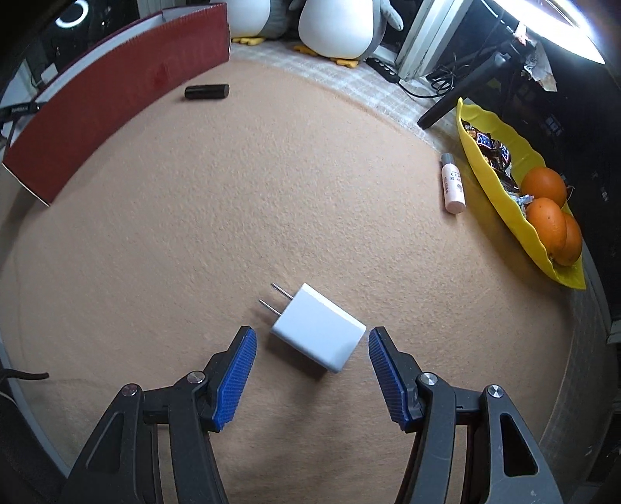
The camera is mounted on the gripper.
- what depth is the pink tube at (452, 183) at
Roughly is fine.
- 193 mm
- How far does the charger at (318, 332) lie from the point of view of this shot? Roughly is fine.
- 133 mm
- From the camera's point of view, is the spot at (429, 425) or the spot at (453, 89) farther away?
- the spot at (453, 89)
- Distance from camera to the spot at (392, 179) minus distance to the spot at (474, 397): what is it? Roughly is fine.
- 137 mm
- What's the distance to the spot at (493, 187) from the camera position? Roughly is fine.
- 174 mm
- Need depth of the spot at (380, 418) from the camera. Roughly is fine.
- 144 mm
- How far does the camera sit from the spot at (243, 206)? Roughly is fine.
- 173 mm
